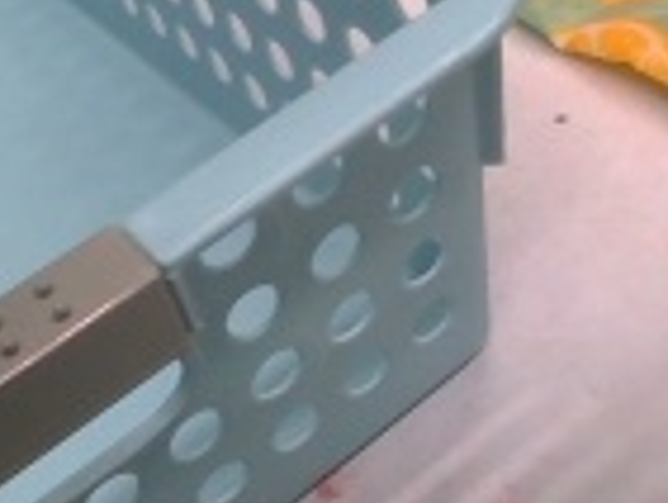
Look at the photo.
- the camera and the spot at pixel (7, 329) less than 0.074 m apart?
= no
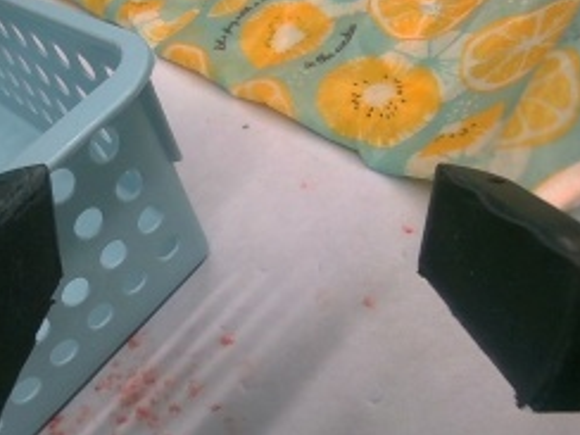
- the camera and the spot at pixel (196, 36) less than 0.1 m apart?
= no
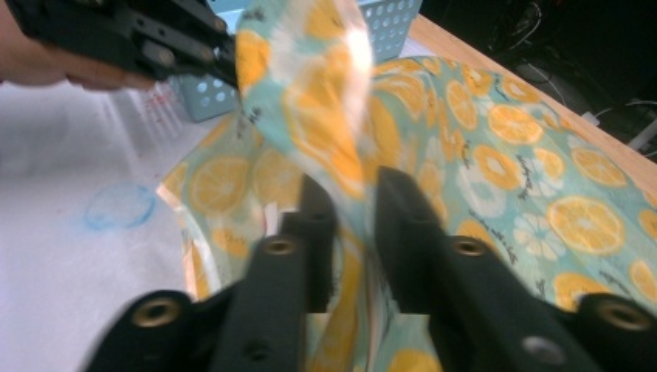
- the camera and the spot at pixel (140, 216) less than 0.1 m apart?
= no
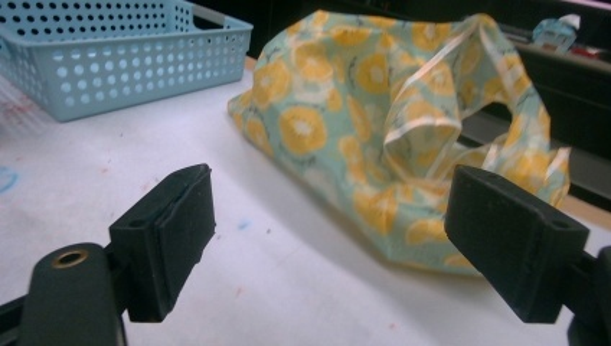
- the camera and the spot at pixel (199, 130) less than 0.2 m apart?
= no
